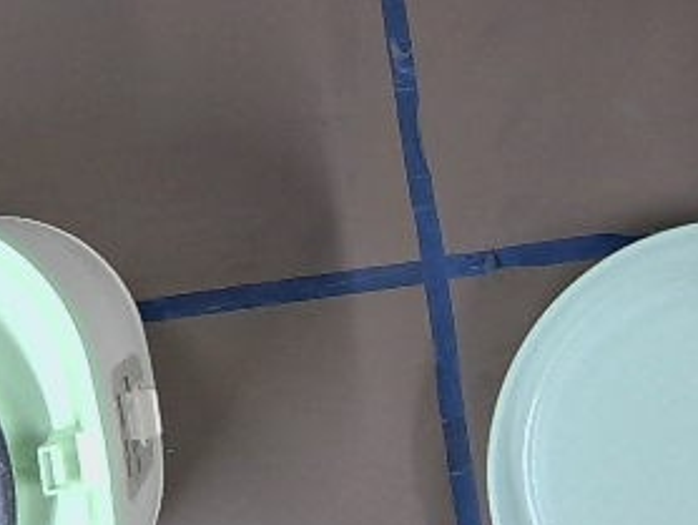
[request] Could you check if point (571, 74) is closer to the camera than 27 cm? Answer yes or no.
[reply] No.
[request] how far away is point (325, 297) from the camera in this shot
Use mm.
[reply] 494 mm.
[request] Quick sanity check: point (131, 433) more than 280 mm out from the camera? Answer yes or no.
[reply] Yes.
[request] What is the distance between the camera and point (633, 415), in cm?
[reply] 48.8 cm.
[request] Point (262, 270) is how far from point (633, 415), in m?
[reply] 0.163 m.
